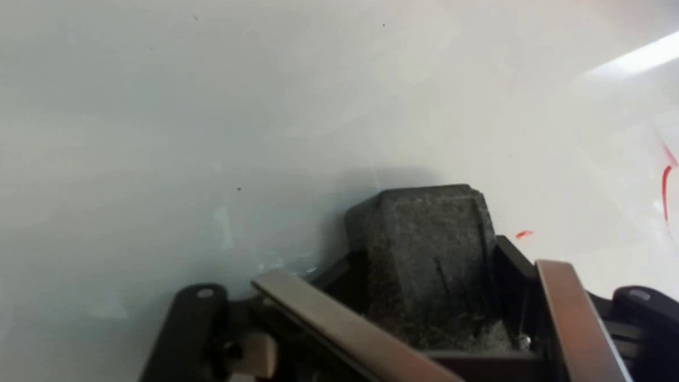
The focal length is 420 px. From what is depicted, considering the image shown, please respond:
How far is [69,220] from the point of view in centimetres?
13.1

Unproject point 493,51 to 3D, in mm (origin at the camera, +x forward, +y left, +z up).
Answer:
(225, -82, 74)

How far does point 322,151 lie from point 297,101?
0.023 metres

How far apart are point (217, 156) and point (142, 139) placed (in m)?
0.025

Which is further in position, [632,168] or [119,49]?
[632,168]

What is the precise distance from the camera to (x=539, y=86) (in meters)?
0.231

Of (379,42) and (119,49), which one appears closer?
(119,49)

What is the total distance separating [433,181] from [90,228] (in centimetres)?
13.2

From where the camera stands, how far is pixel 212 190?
149mm

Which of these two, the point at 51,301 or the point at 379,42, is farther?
the point at 379,42

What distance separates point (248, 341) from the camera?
105mm

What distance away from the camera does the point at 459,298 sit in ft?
0.435

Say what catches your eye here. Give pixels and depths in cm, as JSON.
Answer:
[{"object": "black eraser", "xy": [434, 249], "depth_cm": 13.6}, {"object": "red stroke", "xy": [663, 192], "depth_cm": 24.9}]

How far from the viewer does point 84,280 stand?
129 millimetres

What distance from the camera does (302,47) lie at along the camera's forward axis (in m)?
0.180

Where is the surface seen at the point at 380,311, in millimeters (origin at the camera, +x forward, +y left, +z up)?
(133, -13, -38)

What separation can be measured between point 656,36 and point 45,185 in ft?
1.200

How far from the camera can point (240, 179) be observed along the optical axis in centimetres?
15.3
